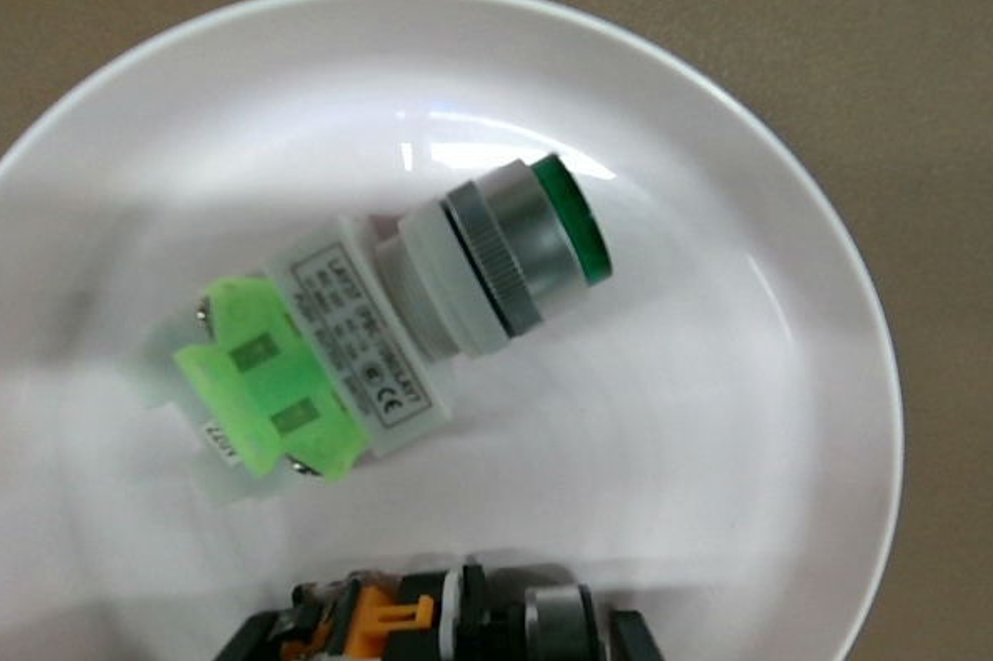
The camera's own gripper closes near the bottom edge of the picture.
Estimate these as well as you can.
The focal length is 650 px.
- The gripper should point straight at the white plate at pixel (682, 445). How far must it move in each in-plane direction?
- 52 millimetres to the right, 52 millimetres up
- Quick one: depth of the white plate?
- 137 millimetres
